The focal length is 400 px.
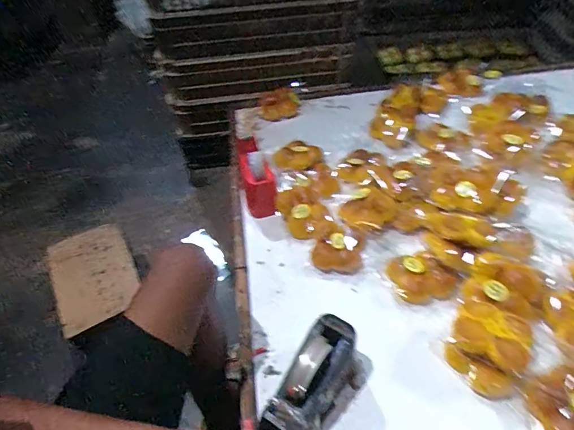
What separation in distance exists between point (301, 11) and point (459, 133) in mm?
530

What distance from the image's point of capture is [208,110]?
1194mm

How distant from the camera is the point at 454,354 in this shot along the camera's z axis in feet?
2.12

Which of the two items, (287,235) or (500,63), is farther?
(500,63)

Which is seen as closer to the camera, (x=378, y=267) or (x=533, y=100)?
(x=378, y=267)

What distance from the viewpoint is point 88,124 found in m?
1.10

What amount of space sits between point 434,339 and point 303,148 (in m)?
0.52

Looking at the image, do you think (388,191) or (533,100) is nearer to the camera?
(388,191)

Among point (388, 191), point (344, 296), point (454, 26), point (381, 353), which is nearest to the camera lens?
point (381, 353)

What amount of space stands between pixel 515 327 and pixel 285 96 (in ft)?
2.77

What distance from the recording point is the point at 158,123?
1231 mm

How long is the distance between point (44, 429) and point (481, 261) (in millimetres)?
705

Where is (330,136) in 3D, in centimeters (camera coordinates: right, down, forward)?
(13.5, -24.5, 123.3)

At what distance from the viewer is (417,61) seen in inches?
68.81

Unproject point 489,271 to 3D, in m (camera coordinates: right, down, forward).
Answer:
(0.372, 0.104, 0.732)

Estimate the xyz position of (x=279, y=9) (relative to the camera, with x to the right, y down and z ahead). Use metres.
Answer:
(-0.021, -0.548, 1.058)

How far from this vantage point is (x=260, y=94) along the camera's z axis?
115.3cm

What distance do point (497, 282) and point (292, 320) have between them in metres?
0.37

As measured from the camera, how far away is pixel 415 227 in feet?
2.70

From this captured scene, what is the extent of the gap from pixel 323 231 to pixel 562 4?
4.786ft

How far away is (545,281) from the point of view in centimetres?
70.1

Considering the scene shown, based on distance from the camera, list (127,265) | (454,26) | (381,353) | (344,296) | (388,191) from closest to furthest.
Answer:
(381,353)
(344,296)
(388,191)
(127,265)
(454,26)

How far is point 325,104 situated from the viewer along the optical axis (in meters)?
1.22
